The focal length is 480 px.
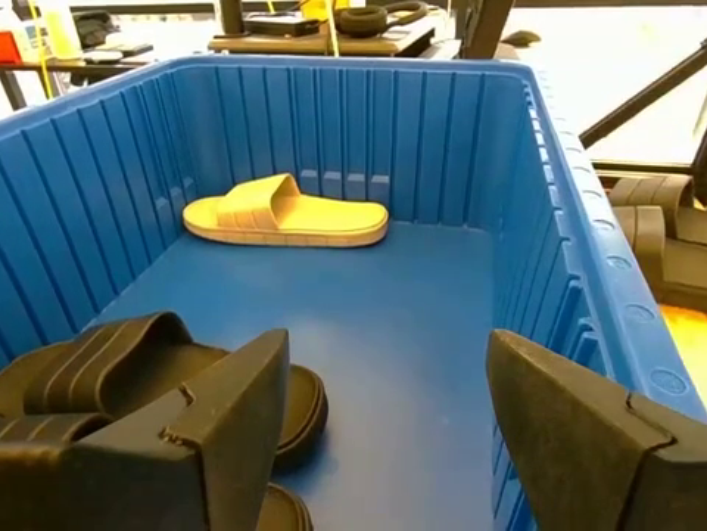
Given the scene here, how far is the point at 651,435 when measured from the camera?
6.0 centimetres

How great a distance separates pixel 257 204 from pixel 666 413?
1.714 ft

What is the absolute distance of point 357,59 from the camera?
0.544m

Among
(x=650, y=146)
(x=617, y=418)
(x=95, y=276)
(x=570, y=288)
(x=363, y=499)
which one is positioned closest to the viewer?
(x=617, y=418)

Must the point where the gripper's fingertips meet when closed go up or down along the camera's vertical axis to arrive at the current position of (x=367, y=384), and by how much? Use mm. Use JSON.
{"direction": "down", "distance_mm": 79}

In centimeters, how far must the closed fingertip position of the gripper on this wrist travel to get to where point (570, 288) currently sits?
11.0

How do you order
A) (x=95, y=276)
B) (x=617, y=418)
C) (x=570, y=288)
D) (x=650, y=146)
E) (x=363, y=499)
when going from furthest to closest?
1. (x=650, y=146)
2. (x=95, y=276)
3. (x=363, y=499)
4. (x=570, y=288)
5. (x=617, y=418)

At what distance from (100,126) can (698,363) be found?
1.926ft

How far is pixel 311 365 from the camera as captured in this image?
415 millimetres

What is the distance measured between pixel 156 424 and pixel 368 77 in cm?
53.7

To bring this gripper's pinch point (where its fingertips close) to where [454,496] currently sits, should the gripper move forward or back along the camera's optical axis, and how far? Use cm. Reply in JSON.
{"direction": "forward", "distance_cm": 20.1}

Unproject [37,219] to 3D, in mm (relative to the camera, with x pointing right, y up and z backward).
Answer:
(-259, 38, -384)

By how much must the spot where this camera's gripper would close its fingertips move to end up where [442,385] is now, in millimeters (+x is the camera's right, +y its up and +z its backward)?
(65, -79, -283)

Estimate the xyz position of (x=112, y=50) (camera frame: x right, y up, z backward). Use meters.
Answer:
(-1.066, 0.949, -2.083)

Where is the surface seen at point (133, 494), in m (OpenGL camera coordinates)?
(-0.021, -0.022, -0.044)

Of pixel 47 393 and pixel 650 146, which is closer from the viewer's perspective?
pixel 47 393

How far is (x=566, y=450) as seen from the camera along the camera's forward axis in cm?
7.5

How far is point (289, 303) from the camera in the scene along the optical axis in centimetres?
48.7

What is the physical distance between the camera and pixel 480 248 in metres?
0.567

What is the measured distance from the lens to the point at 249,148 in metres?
0.614

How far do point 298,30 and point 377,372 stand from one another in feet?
3.125

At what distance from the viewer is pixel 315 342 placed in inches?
17.29

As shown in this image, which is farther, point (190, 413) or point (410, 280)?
point (410, 280)

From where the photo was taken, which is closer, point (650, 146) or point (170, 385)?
point (170, 385)

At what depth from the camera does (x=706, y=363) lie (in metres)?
0.416

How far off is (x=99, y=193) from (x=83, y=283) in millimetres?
87

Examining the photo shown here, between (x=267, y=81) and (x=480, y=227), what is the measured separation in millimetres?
315
